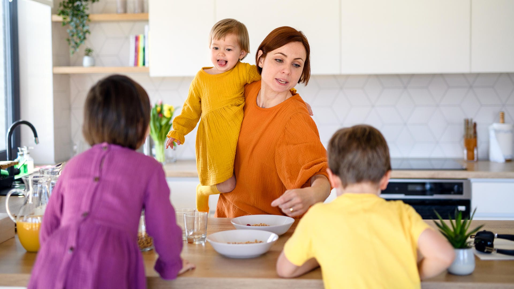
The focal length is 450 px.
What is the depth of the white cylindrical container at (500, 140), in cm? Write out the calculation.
Opposite edges: (500, 123), (500, 162)
Actual size ≈ 27.1 cm
Size in the image = 162 - 123 = 39 px
Distance from the camera = focal length × actual size / size in the image = 450 × 27.1 / 39 = 312.7 cm
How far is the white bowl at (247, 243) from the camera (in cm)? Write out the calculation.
Opposite edges: (206, 238), (278, 238)
Actual size ≈ 20.0 cm
Size in the image = 278 - 206 = 72 px
Distance from the camera = focal length × actual size / size in the image = 450 × 20.0 / 72 = 125.0 cm
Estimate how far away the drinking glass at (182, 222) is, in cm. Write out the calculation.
Opposite edges: (193, 208), (183, 240)
Actual size ≈ 10.7 cm
Size in the image = √((193 - 183)² + (240 - 208)²) = 34 px
Distance from the camera = focal length × actual size / size in the image = 450 × 10.7 / 34 = 141.6 cm
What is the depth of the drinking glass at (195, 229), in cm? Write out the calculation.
Opposite edges: (195, 210), (195, 244)
Actual size ≈ 10.2 cm
Size in the image = 244 - 210 = 34 px
Distance from the camera = focal length × actual size / size in the image = 450 × 10.2 / 34 = 135.0 cm
